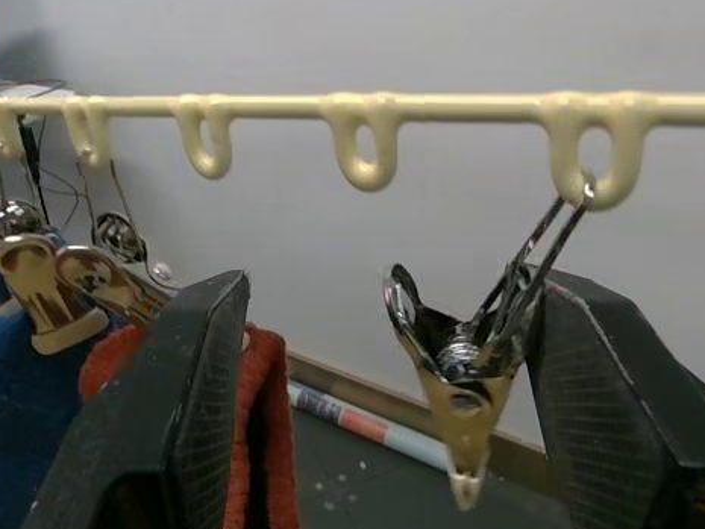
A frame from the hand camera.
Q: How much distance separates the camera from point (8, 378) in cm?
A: 16.1
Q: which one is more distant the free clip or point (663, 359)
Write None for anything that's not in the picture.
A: free clip
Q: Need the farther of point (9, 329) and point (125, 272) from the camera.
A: point (9, 329)
